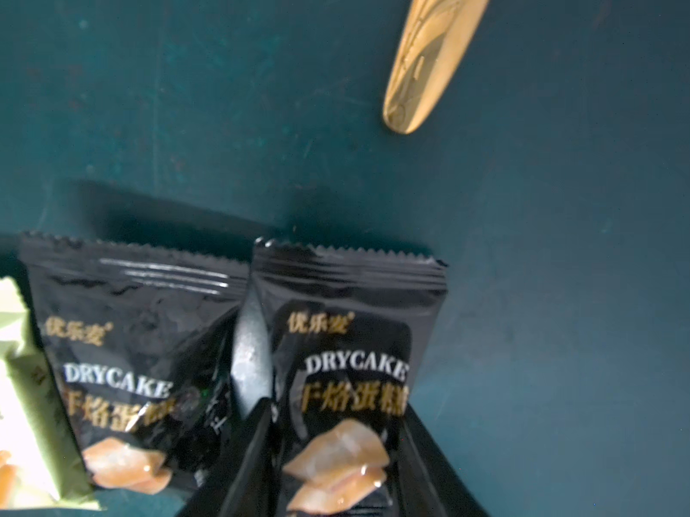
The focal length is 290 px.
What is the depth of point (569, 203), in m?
0.091
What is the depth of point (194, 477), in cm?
8.6
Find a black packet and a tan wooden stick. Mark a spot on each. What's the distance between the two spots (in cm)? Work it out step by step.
Black packet: pixel (135, 358), depth ≈ 7.1 cm
Tan wooden stick: pixel (426, 67), depth ≈ 7.4 cm
Offset in the image plane ≈ 10.0 cm
Depth offset = 7.4 - 7.1 = 0.3 cm
Straight-line distance = sqrt(offset in the image plane^2 + depth offset^2) = sqrt(10.0^2 + 0.3^2) = 10.0 cm
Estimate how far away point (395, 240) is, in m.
0.091
